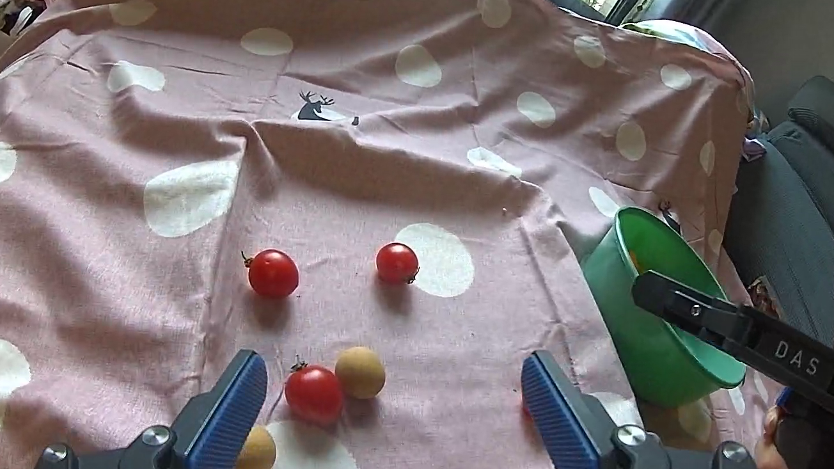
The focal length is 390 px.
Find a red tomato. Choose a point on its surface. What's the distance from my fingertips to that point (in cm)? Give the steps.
Where the fingertips would meet: pixel (399, 355), depth: about 13.1 cm
Red tomato: pixel (396, 260), depth: about 25.8 cm
Forward = object depth - fingertip depth = 25.8 - 13.1 = 12.7 cm
Right of the fingertips: about -0.2 cm
Down from the fingertips: about -3.0 cm
Distance = sqrt(forward^2 + right^2 + down^2) = sqrt(12.7^2 + (-0.2)^2 + (-3.0)^2) = 13.1 cm
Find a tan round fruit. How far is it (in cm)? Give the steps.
Position in the image: (357, 370)
Edge pixels: (348, 348), (372, 396)
Apparent size = sqrt((372 - 348)^2 + (396 - 348)^2) = 54 px
Actual size: about 2.9 cm
Depth = focal length * actual size / apparent size = 390 * 2.9 / 54 = 20.9 cm
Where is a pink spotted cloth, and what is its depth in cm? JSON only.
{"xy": [70, 237], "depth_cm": 17.3}
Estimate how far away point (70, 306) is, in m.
0.154
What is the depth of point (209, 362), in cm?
17.1
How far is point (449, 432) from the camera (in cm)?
21.1
